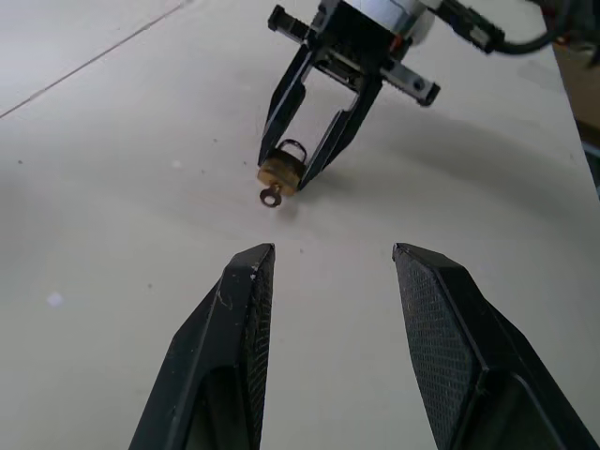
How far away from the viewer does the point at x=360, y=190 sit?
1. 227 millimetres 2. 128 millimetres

1.

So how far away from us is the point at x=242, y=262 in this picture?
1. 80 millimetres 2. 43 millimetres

1.

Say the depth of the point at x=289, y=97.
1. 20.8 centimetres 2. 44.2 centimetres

1.

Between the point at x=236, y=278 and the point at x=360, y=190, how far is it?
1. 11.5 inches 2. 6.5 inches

2.

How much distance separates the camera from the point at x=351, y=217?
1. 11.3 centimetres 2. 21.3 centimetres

2.

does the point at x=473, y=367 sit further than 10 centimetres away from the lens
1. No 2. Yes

1.

